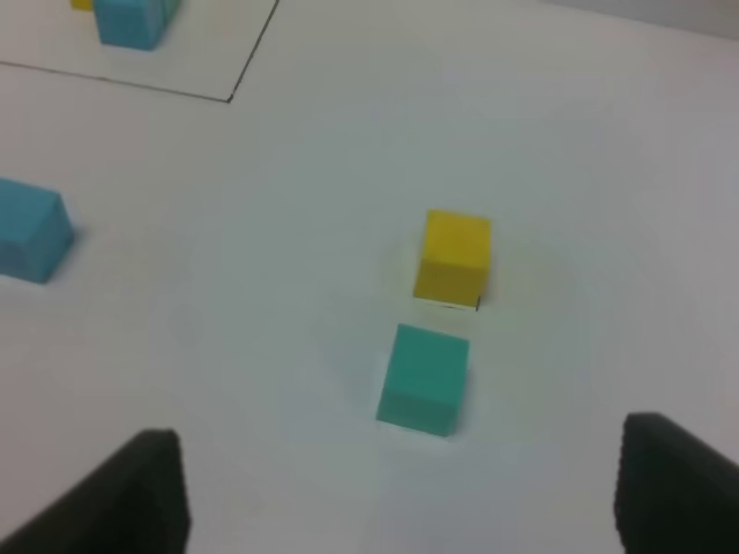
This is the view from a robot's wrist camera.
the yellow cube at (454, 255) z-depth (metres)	0.408
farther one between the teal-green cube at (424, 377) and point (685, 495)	teal-green cube at (424, 377)
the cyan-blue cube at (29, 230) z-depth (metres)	0.386
